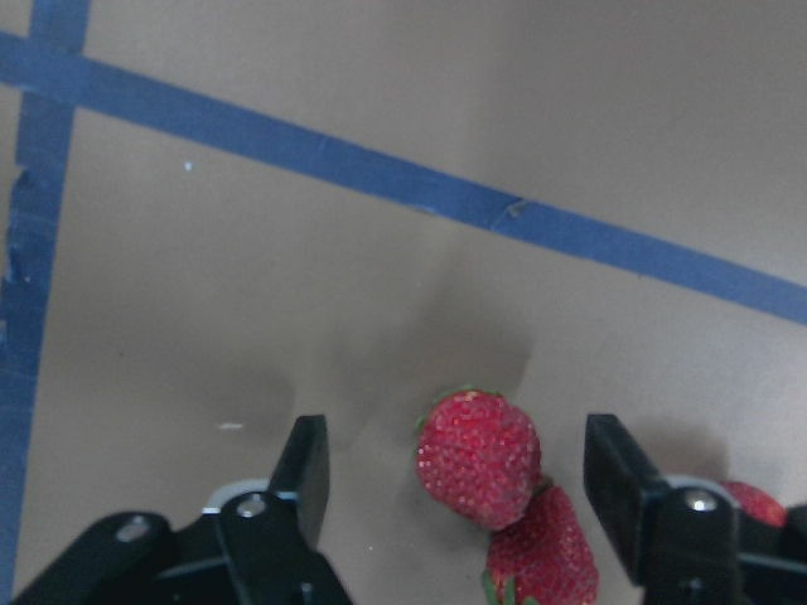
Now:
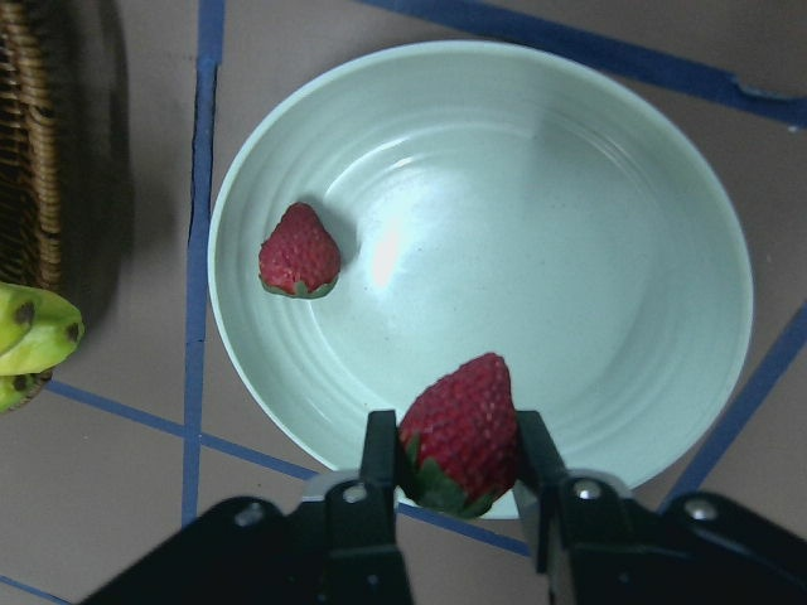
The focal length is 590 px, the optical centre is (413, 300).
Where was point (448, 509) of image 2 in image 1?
moved
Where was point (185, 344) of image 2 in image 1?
out of view
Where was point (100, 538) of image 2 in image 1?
out of view
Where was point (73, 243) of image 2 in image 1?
out of view
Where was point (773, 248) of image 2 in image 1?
out of view
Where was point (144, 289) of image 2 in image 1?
out of view
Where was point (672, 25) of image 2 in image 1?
out of view
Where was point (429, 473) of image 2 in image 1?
moved
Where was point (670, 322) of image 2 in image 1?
out of view
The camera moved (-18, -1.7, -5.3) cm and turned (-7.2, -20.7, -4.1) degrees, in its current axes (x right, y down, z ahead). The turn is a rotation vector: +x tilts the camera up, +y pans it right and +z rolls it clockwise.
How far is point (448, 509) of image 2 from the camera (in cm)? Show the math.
In image 1: it moved, so can't triangulate
Depth ≈ 13.2 cm
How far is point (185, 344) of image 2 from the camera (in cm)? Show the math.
In image 1: out of view, so can't triangulate
Depth ≈ 28.4 cm
